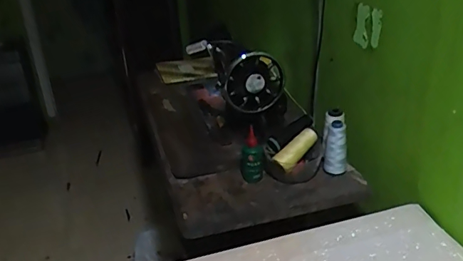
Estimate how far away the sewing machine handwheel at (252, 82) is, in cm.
99.6
